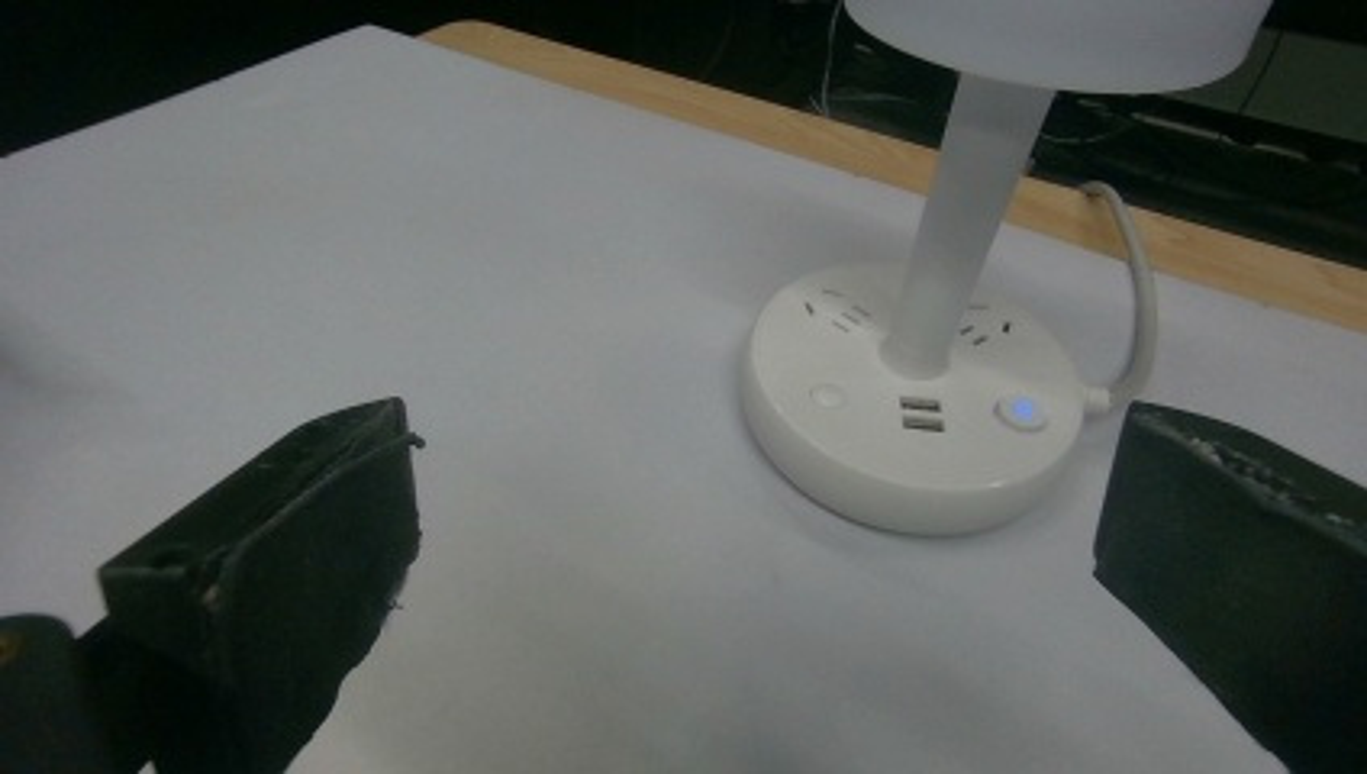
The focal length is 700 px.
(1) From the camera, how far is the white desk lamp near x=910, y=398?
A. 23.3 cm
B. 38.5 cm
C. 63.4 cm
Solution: A.
